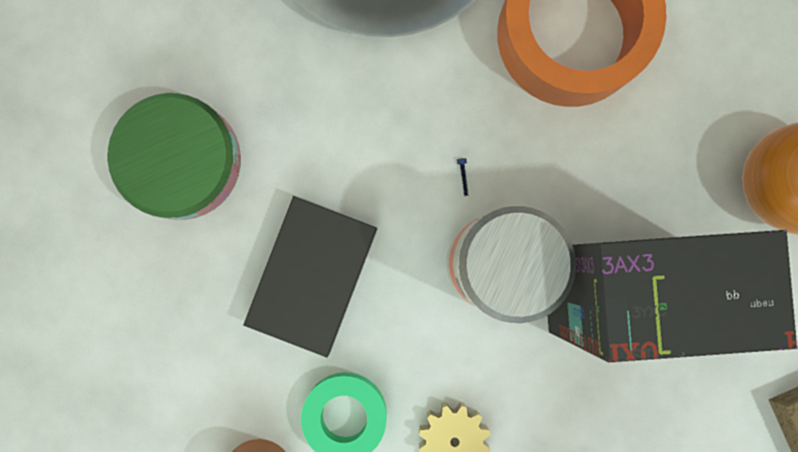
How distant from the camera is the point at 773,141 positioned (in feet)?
1.698

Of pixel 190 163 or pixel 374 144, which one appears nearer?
pixel 190 163

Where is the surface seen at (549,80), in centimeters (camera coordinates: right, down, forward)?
(9.9, -9.5, 51.9)

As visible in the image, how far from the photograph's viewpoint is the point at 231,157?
20.99 inches

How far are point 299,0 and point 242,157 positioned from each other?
0.384 ft

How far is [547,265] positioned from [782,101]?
0.840 ft

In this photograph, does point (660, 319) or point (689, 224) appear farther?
point (689, 224)

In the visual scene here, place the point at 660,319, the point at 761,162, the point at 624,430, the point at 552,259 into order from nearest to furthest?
the point at 660,319
the point at 552,259
the point at 761,162
the point at 624,430

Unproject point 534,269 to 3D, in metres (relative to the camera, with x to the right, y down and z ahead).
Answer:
(0.076, 0.024, 0.441)

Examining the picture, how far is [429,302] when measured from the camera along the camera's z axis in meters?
0.562

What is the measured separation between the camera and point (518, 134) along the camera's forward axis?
0.566 meters

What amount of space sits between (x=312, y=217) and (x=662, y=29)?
0.264 metres

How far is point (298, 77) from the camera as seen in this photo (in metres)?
0.568

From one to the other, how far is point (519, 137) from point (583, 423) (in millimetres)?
207

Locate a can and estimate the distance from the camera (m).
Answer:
[173, 156], 0.530 m

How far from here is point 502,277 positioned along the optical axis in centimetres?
44.1

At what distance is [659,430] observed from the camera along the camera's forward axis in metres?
0.559

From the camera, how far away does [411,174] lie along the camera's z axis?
0.565m
